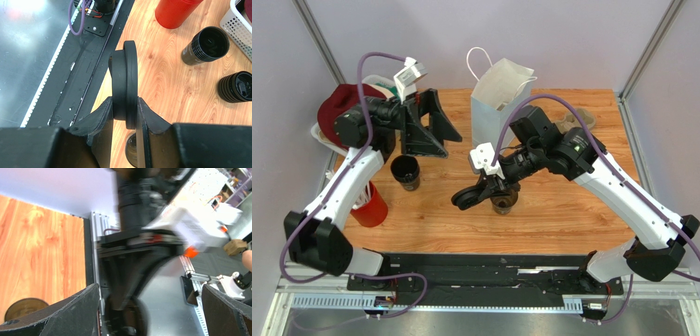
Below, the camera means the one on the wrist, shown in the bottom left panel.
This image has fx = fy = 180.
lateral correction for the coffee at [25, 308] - left by 30.0 cm
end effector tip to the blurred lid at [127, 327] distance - 13.8 cm
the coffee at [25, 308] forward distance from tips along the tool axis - 11.5 cm
